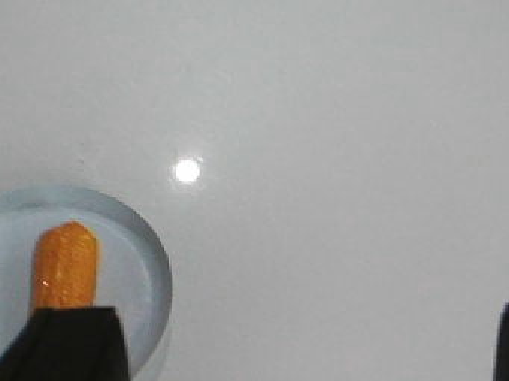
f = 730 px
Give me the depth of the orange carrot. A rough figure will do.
The orange carrot sits about 516 mm away.
